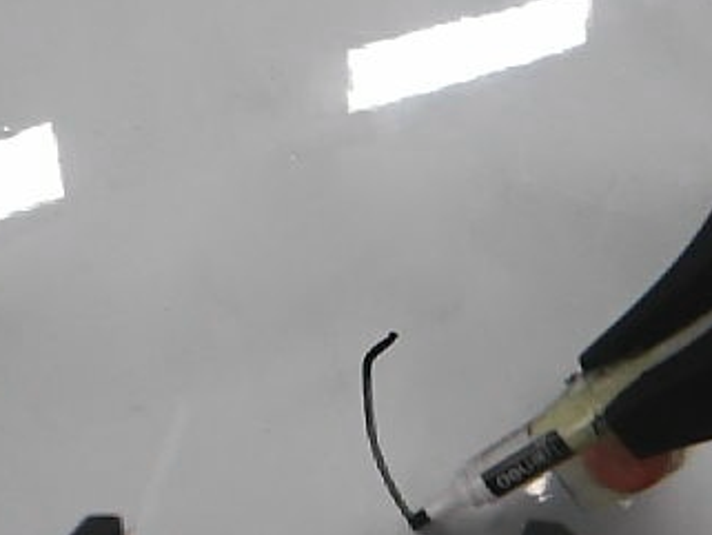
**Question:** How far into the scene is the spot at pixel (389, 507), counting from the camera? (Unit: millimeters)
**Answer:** 341 millimetres.

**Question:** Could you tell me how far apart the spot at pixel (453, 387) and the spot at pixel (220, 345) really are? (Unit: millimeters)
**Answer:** 89 millimetres.

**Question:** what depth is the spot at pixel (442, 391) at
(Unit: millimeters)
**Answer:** 374 millimetres.

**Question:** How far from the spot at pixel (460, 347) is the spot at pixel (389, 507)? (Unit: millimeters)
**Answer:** 70 millimetres.

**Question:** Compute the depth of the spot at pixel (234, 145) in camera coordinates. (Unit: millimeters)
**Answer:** 368 millimetres.

